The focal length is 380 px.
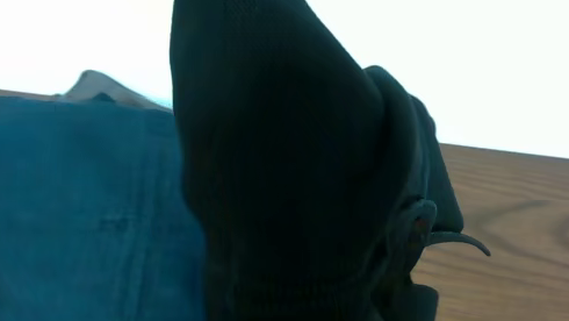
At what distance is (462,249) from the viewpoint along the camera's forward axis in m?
0.36

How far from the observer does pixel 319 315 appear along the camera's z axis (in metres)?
0.07

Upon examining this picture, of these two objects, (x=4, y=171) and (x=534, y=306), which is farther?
(x=534, y=306)

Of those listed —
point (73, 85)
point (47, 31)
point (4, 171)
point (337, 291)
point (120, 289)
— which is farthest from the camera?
point (73, 85)

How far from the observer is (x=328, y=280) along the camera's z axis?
0.221 ft

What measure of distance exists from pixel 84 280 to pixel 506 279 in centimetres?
35.2

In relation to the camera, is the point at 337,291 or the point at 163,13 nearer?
the point at 337,291

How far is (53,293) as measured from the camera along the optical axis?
0.24 m

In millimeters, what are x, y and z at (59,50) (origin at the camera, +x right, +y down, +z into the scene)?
(-227, -111, 385)

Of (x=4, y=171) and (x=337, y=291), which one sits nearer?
(x=337, y=291)

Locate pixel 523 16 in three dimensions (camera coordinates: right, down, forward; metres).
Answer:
(0.194, -0.117, 0.294)

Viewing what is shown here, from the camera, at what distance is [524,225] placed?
1.247ft

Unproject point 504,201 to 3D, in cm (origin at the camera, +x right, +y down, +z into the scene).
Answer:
(23.7, 4.4, 39.6)

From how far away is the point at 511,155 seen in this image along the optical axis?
0.43m

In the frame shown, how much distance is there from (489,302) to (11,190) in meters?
0.39

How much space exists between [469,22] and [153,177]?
282 millimetres

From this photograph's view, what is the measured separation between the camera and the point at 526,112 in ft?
1.22

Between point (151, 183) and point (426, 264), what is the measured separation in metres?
0.25

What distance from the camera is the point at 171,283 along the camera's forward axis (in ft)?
0.84

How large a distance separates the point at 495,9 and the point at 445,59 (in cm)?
5.7

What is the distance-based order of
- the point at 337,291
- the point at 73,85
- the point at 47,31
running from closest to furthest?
the point at 337,291
the point at 47,31
the point at 73,85

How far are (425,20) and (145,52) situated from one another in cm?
26.3

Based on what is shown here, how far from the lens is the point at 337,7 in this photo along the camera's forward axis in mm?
310
